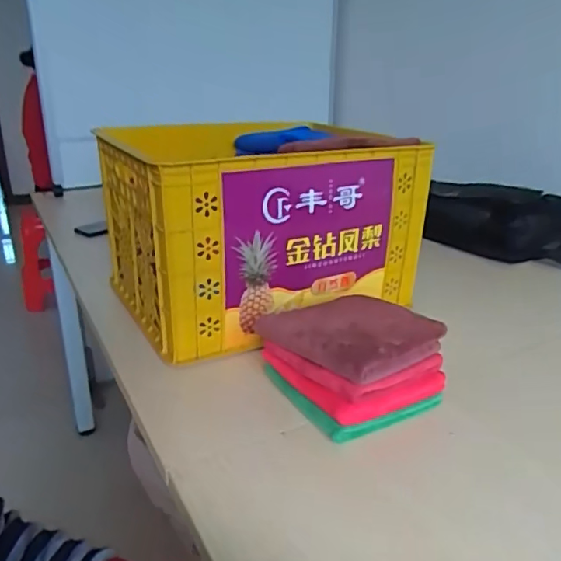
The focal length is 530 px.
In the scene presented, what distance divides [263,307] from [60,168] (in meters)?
1.522

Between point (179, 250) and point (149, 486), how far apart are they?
2.917ft

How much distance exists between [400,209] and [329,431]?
0.420 metres

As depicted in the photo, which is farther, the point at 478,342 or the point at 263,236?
the point at 478,342

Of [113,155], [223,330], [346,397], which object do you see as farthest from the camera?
[113,155]

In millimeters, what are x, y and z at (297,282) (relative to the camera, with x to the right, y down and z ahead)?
(27, 3, 812)

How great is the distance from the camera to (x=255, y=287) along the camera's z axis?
2.546 ft

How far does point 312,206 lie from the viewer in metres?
0.790

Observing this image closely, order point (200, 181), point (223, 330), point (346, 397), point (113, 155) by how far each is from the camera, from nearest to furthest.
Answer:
1. point (346, 397)
2. point (200, 181)
3. point (223, 330)
4. point (113, 155)

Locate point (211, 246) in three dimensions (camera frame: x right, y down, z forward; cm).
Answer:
(-9.5, -4.7, 72.6)

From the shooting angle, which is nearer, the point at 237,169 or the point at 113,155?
the point at 237,169

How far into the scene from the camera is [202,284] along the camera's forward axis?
0.746m

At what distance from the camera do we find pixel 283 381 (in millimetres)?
692

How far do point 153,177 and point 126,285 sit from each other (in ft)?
1.256

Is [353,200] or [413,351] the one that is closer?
[413,351]

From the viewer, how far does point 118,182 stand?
94.3cm

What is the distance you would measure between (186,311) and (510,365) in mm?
517

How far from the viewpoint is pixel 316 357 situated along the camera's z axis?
0.619 metres

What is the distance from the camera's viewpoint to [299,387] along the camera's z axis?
65.6cm

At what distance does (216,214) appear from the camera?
2.341 ft

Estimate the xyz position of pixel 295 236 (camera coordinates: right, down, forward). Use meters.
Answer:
(0.023, -0.066, 0.789)

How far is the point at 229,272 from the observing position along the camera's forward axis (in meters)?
0.761

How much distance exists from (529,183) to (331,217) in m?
0.881
